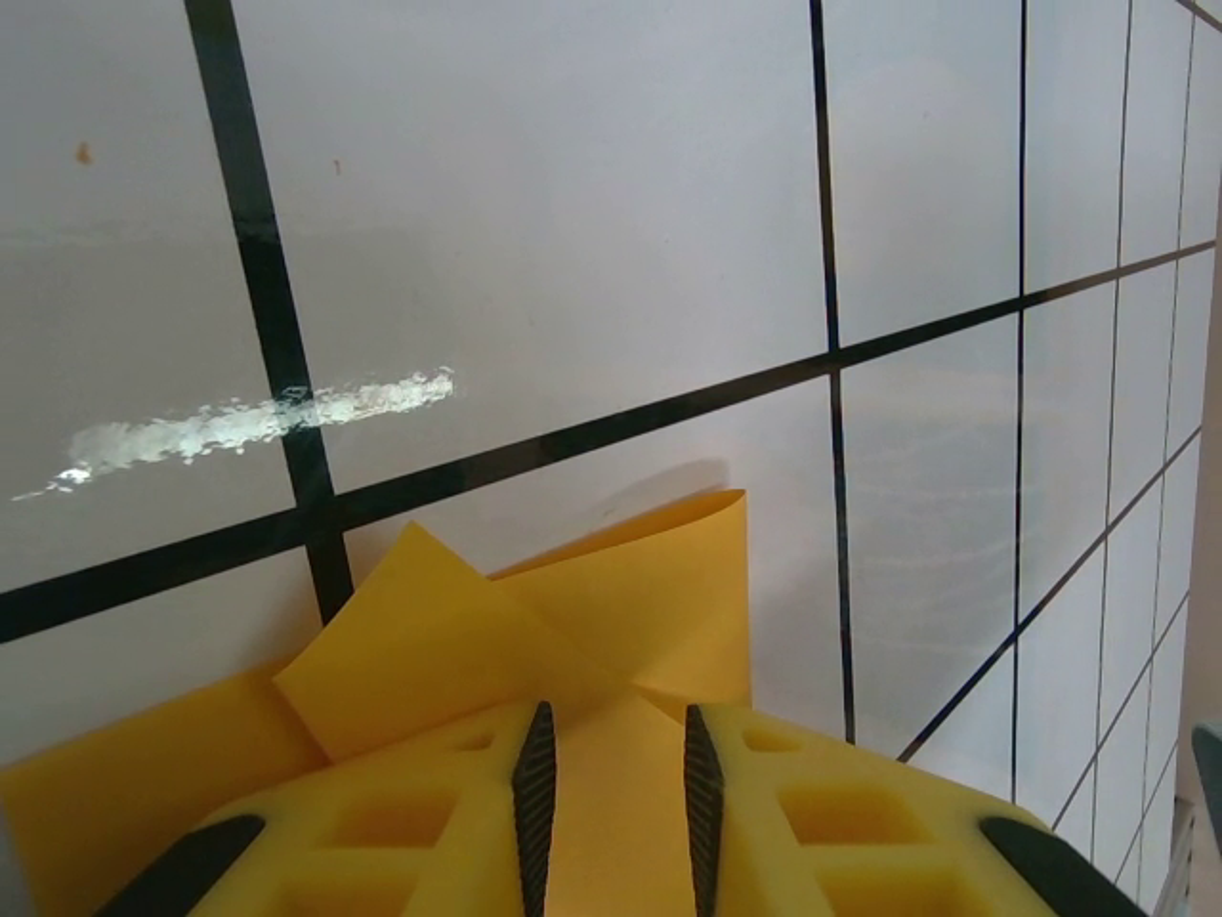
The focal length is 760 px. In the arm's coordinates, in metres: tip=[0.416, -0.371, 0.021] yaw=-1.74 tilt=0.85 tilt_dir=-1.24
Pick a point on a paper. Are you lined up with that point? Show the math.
Paper: pixel (554, 614)
Where the gripper would land if lowered vertically: (569, 715)
Gap right in the picture ≈ -0.002 m
Gap up in the picture ≈ 0.014 m
Picture right, in the arm's axes = (cos(yaw), sin(yaw)) = (cos(-1.74), sin(-1.74)) = (-0.168, -0.986)
Picture up, in the arm's axes = (-sin(yaw), cos(yaw)) = (0.986, -0.168)
Move = gap right · picture right + gap up · picture up = -0.002 · (-0.168, -0.986) + 0.014 · (0.986, -0.168) = (0.014, 0.000) m
Target = tip + move = (0.416, -0.371) + (0.014, 0.000) = (0.430, -0.371) m
Distance to move = √(0.014² + 0.000²) = 0.014 m
Lined up (within 0.02 m)? 0.014 < 0.02, so yes
